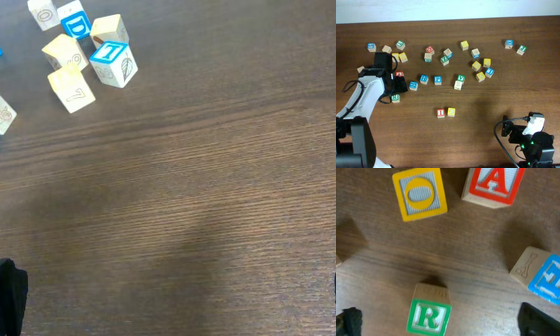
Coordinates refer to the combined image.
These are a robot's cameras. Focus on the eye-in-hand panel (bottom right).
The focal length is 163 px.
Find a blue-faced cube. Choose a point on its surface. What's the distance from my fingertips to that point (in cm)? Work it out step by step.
Where the fingertips would meet: at (432, 315), depth ≈ 9.5 cm
Blue-faced cube: at (552, 278), depth ≈ 11.5 cm
Ahead = object depth - fingertip depth = 11.5 - 9.5 = 2.0 cm
Right of the fingertips ≈ 8.5 cm
Down from the fingertips ≈ -1.9 cm
Distance = √(ahead² + right² + down²) = √(2.0² + 8.5² + (-1.9)²) = 8.9 cm
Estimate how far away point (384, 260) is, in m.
0.145
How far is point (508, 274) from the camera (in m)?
0.147
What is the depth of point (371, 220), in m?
0.137
